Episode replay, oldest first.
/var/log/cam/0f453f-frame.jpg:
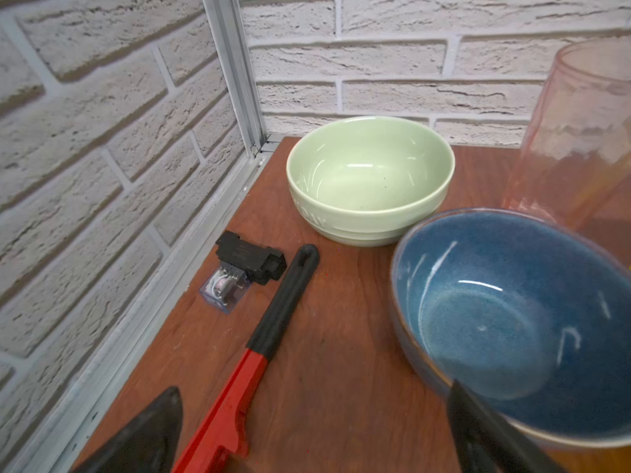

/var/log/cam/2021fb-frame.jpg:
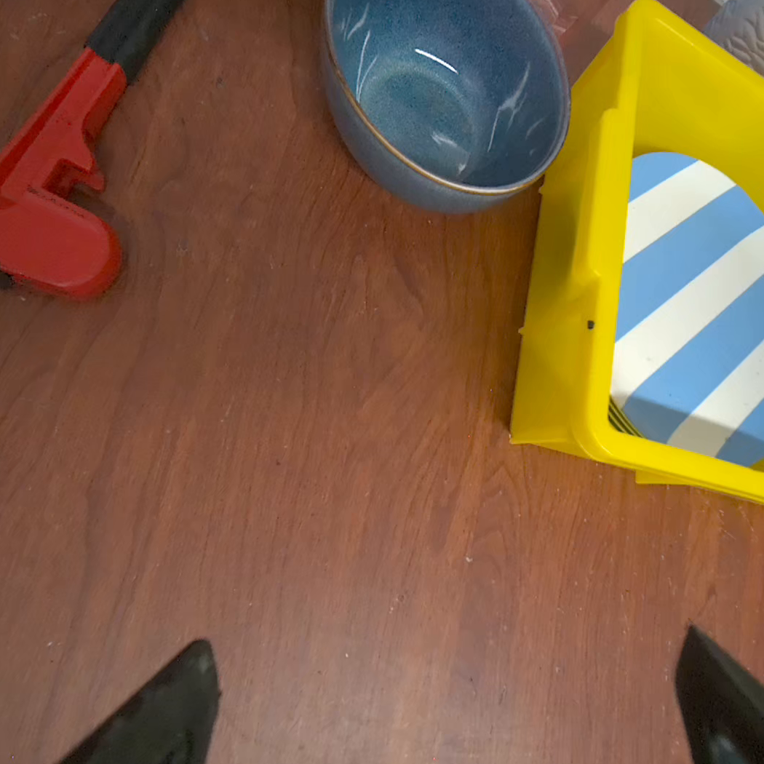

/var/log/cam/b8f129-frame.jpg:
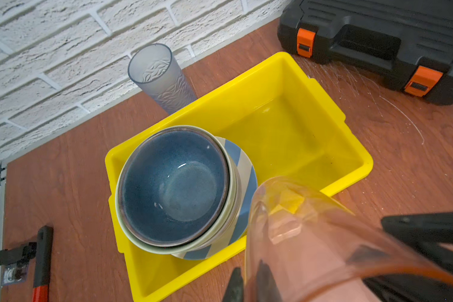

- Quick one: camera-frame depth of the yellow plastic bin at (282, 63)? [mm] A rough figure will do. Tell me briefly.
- 371mm.
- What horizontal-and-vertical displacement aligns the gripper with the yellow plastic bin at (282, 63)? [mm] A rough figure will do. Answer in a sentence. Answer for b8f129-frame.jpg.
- Translate 56mm to the right and 69mm up.
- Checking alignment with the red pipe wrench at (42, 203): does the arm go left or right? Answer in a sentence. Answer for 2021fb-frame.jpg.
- I'm going with left.
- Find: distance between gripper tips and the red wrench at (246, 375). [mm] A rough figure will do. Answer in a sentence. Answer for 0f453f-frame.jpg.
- It's 119mm.
